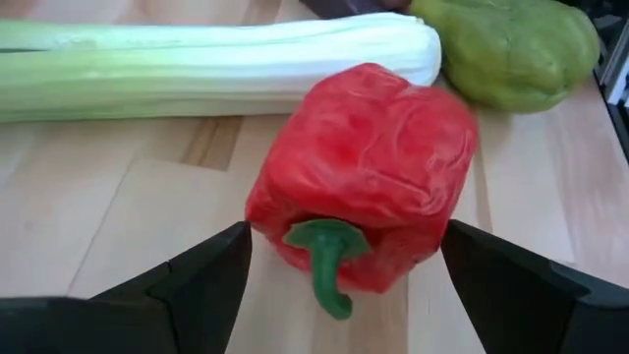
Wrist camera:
Q1. What's the camera depth reading for the red pepper near (x=369, y=177)? Tell me briefly.
A1. Approximately 8.5 centimetres.

Q2. Say the depth of pixel (x=140, y=323). Tell me briefly.
A2. Depth: 5.1 centimetres.

Q3. Relative to the camera, is pixel (x=77, y=156) farther off than pixel (x=576, y=157)? Yes or no?
A3. No.

Q4. Looking at this photo, what's the depth of pixel (x=577, y=313)? Tell me briefly.
A4. Somewhere near 5.7 centimetres.

Q5. How much deeper does pixel (x=495, y=191) sit in the image than pixel (x=294, y=272)? Tell me briefly.
A5. 3.6 centimetres more distance.

